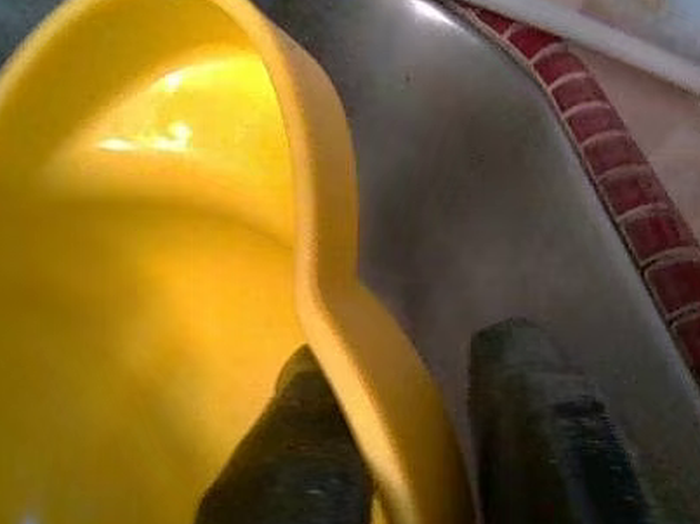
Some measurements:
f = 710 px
Of pixel (350,460) and pixel (204,56), which lies nearer to the camera?
(A) pixel (350,460)
(B) pixel (204,56)
A
what depth is pixel (136,504) at
(A) 0.144 m
(B) 0.282 m
A
Can you tell how far pixel (56,139) is from the camera?
(A) 0.380 m
(B) 0.217 m
(C) 0.124 m
C
Camera-to-pixel (591,68) range?
(A) 0.189 m
(B) 0.091 m
(C) 0.131 m
(D) 0.273 m
D
What depth would a depth sensor at the camera report for pixel (457,51)?
(A) 0.154 m
(B) 0.085 m
(C) 0.278 m
(D) 0.501 m
C
